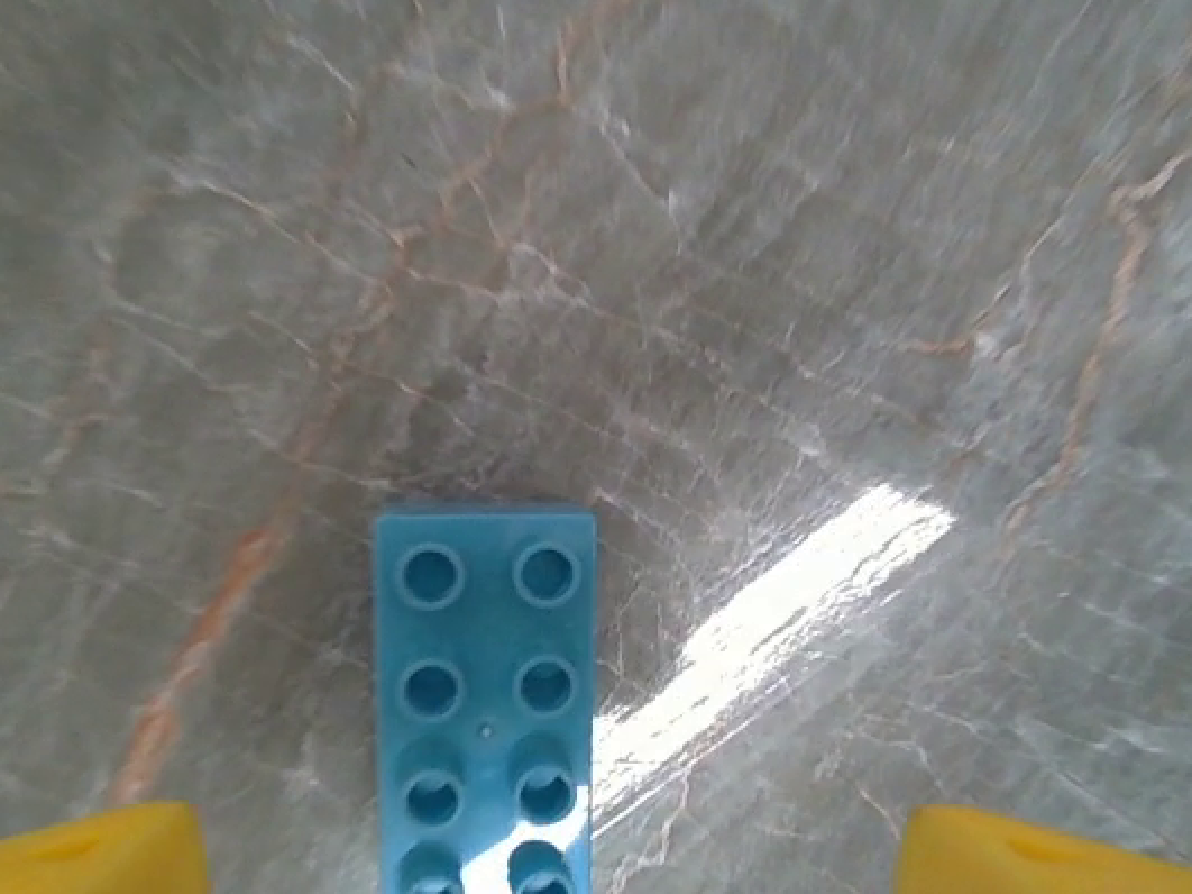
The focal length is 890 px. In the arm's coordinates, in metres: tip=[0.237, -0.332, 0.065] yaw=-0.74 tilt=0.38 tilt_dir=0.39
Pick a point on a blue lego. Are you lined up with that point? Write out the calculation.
Blue lego: at (483, 719)
Where the gripper would land: (510, 733)
Error right in the picture ≈ -0.004 m
Error up in the picture ≈ 0.003 m
Picture right, in the arm's axes = (cos(yaw), sin(yaw)) = (cos(-0.74), sin(-0.74)) = (0.738, -0.674)
Picture up, in the arm's axes = (-sin(yaw), cos(yaw)) = (0.674, 0.738)
Move = error right * picture right + error up * picture up = -0.004 * (0.738, -0.674) + 0.003 * (0.674, 0.738) = (-0.001, 0.005) m
Goal = tip + move = (0.237, -0.332) + (-0.001, 0.005) = (0.236, -0.327) m
Distance to move = sqrt((-0.001)^2 + 0.005^2) = 0.005 m
Lined up (within 0.02 m)? 0.005 < 0.02, so yes
